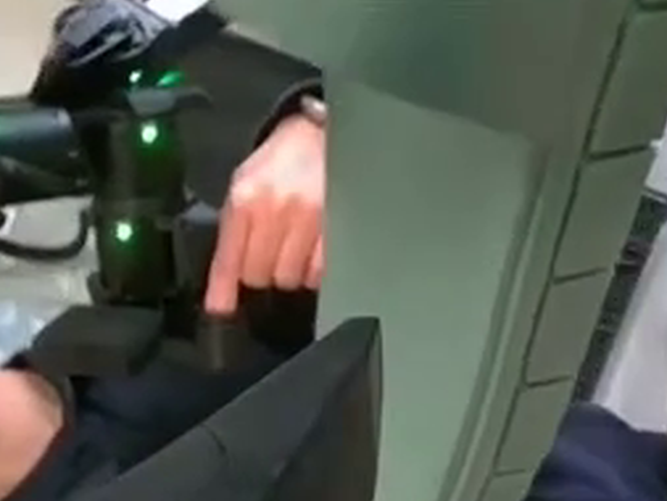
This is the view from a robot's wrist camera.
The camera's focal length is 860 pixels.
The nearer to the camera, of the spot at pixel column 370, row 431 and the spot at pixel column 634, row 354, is the spot at pixel column 370, row 431.
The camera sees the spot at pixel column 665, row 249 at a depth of 238.9 cm.
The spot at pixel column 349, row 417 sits 8.6 cm from the camera.
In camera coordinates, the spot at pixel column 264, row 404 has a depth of 8.1 cm.
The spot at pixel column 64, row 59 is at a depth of 46.0 cm.
